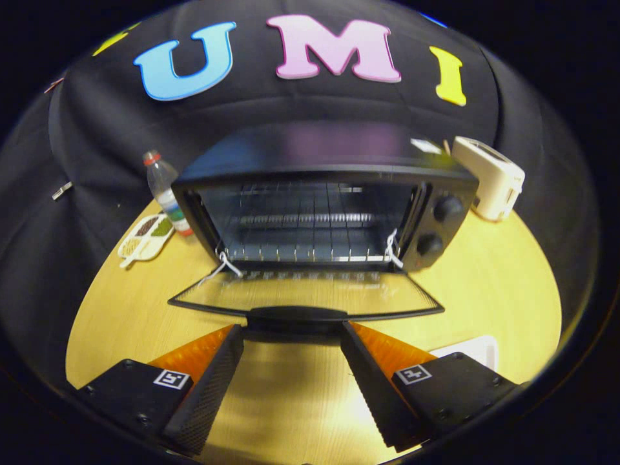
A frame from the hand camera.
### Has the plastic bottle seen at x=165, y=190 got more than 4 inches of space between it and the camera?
yes

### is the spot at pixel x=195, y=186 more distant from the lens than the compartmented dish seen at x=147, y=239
no

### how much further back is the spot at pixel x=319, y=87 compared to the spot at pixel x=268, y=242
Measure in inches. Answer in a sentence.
Taking the spot at pixel x=268, y=242 as the reference, the spot at pixel x=319, y=87 is farther away by 4.5 inches.

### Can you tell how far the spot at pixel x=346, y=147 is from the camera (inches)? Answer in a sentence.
In camera coordinates, the spot at pixel x=346, y=147 has a depth of 8.6 inches.

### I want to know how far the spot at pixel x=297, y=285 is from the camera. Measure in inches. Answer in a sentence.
Judging by eye, the spot at pixel x=297, y=285 is 11.9 inches from the camera.

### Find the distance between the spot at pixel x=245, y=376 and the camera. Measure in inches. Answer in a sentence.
The range from the camera to the spot at pixel x=245, y=376 is 7.8 inches.

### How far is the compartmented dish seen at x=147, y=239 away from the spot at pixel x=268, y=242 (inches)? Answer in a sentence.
As the crow flies, the compartmented dish seen at x=147, y=239 to the spot at pixel x=268, y=242 is 11.7 inches.

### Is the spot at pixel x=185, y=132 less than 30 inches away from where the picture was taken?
yes

